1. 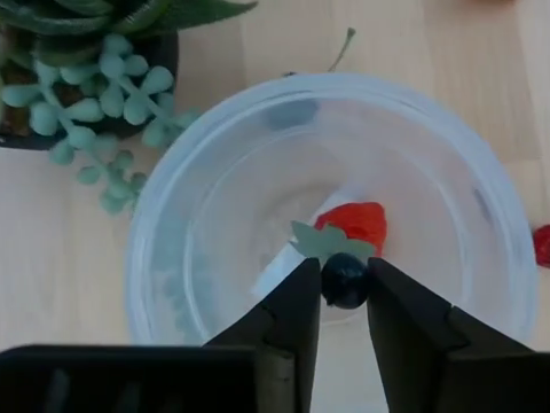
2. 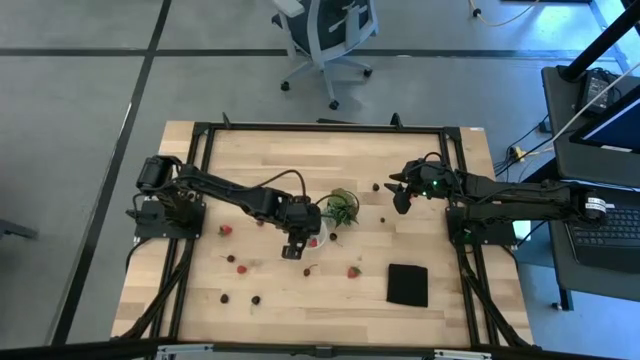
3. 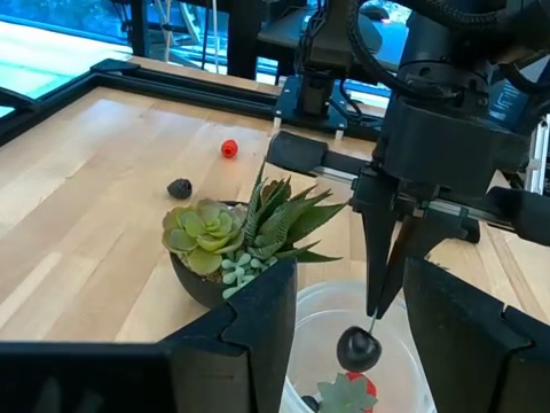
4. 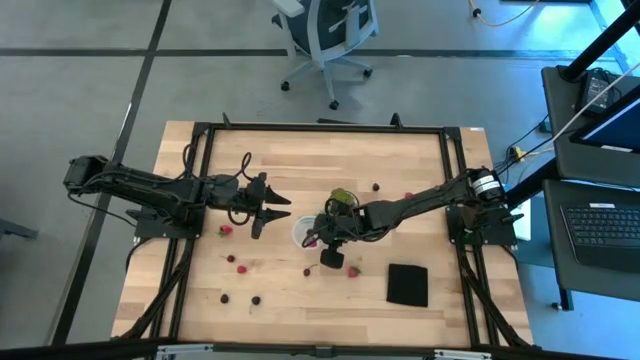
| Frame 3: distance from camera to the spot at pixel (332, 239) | 16.9 inches |
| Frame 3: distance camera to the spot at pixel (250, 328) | 2.6 inches |
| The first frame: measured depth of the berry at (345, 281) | 3.8 inches |
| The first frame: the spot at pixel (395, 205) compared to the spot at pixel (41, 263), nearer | the spot at pixel (395, 205) |
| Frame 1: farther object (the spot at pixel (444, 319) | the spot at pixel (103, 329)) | the spot at pixel (103, 329) |
